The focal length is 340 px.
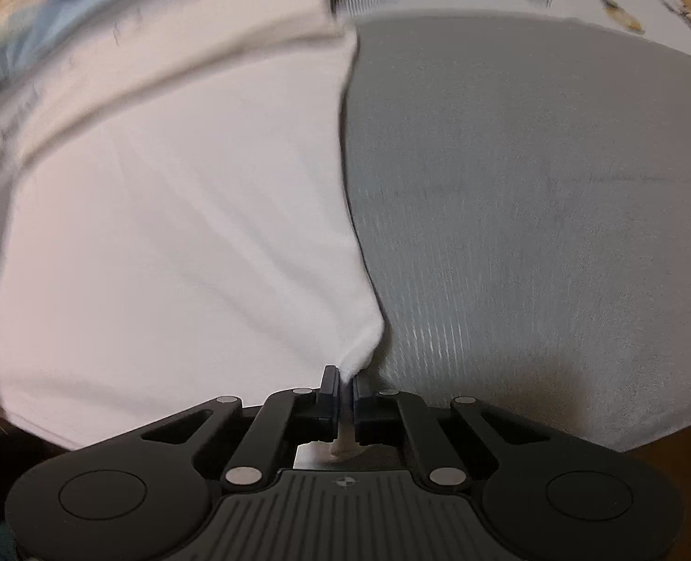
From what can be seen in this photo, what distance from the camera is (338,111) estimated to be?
0.245 m

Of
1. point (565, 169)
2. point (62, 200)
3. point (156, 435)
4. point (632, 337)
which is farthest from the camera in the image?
point (62, 200)

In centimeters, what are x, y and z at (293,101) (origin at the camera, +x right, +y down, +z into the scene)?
(-4.2, -14.5, 25.2)

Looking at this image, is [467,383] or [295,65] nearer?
[467,383]

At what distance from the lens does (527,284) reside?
0.645 feet

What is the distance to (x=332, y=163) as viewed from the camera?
0.231 meters

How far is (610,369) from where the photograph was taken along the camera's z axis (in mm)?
173

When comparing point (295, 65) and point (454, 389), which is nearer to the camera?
point (454, 389)

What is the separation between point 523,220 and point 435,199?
0.061 m

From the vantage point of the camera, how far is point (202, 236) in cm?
22.9

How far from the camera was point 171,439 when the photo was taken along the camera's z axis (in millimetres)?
71

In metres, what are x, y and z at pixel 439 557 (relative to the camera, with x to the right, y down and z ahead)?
(0.014, 0.040, 0.037)

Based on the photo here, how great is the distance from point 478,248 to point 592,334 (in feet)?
0.319

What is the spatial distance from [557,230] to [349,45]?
235mm

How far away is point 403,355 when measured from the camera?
7.82 inches

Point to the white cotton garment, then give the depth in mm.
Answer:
[174, 243], 232 mm

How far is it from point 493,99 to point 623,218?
137 mm

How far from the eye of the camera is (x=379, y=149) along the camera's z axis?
23.4 centimetres
